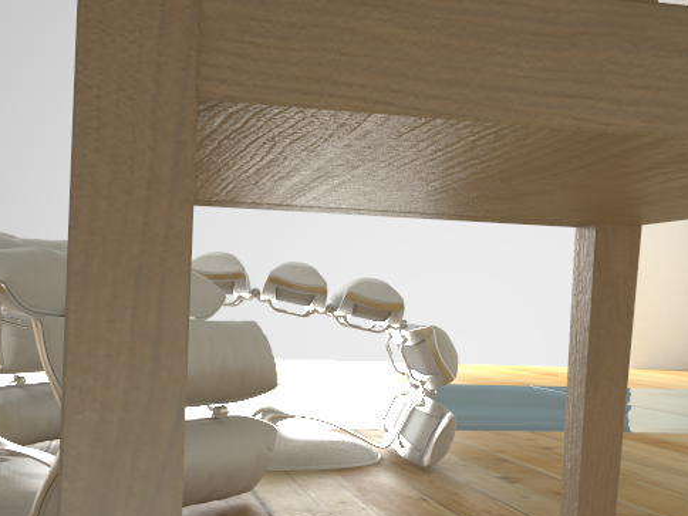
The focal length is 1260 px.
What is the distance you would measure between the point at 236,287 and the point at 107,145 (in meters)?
2.15

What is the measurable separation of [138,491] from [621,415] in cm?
54

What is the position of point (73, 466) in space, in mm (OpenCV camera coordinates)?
(-88, 69, 419)

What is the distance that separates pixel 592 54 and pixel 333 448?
2246 mm

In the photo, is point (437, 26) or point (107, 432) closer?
point (107, 432)

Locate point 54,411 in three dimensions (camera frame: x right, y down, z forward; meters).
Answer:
(-0.62, 0.33, 2.75)

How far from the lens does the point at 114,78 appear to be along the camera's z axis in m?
0.43

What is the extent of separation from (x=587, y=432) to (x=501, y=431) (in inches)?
106

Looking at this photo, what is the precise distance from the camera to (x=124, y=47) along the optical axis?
0.43m

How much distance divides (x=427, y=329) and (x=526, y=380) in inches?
167

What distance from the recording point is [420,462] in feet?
8.35

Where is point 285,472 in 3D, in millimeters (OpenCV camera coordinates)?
(-116, 426, 2502)

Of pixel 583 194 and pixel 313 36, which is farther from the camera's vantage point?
pixel 583 194

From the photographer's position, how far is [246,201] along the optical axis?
82 centimetres

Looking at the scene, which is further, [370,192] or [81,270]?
[370,192]

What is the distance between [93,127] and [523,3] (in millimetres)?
158

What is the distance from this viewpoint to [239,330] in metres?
2.02

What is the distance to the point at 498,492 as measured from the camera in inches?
90.1

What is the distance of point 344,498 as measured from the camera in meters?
2.17

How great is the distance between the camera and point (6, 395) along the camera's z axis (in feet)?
8.56

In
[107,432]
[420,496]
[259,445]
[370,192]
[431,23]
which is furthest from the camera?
[420,496]

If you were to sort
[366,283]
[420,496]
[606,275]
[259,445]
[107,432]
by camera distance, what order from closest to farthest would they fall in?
[107,432], [606,275], [259,445], [420,496], [366,283]

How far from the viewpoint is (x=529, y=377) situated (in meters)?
7.04
